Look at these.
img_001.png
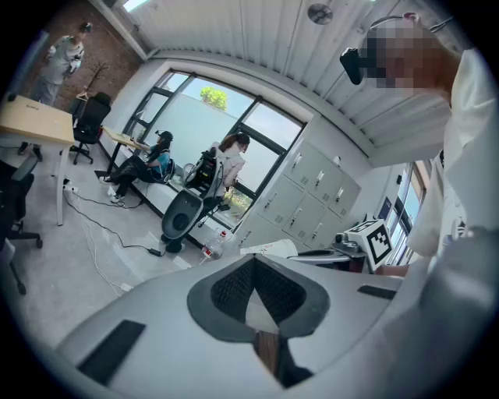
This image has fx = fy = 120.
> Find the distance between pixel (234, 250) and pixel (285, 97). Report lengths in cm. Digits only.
228
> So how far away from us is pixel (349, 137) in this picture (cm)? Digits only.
149
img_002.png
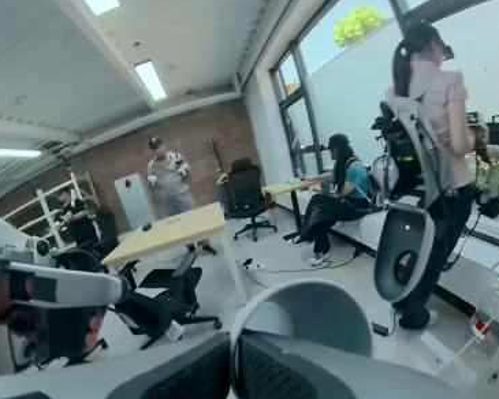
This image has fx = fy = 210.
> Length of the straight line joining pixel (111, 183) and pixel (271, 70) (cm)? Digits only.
388
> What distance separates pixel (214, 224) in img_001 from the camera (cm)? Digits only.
172
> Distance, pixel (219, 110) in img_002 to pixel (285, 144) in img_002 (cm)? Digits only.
167
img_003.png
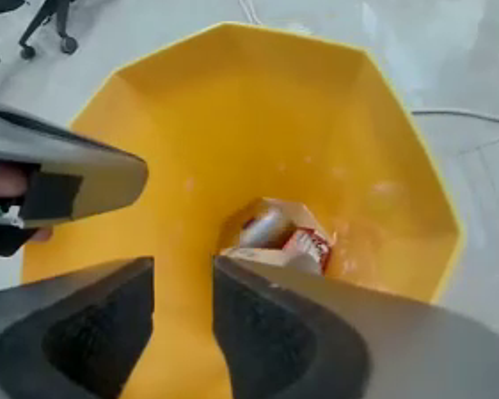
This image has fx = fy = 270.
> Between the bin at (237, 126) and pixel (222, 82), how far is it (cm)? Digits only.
6
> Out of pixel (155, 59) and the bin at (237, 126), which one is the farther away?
bin at (237, 126)
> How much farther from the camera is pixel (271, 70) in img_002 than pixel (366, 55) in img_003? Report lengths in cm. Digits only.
334
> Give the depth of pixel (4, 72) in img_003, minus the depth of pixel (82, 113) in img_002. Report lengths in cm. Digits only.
-200
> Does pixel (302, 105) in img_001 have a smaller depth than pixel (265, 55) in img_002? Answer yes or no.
Yes
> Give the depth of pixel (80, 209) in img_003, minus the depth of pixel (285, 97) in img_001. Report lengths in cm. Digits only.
-138
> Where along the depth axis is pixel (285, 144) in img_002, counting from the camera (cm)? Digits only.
379
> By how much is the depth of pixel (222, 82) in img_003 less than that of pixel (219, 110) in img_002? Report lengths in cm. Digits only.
415
